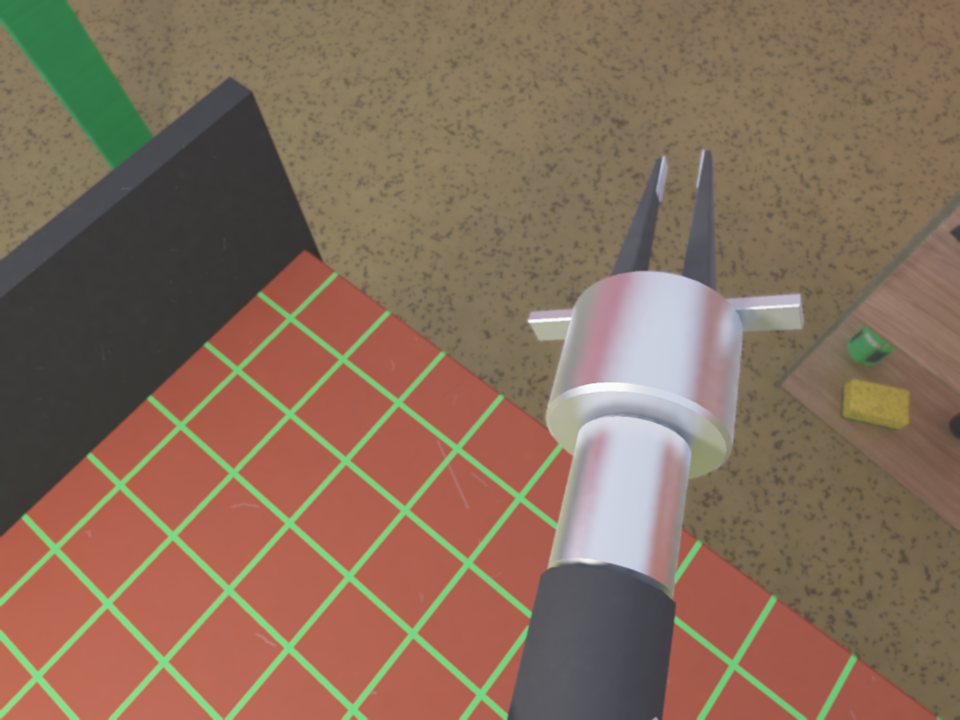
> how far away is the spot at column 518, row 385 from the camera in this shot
1.29 m
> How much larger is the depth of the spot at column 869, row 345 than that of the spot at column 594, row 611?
1.02 m
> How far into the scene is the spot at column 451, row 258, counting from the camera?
1.40 m
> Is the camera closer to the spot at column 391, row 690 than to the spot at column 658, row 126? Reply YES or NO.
YES
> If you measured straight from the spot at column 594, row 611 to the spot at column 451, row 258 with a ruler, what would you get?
1.23 m
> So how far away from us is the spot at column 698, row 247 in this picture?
0.29 m
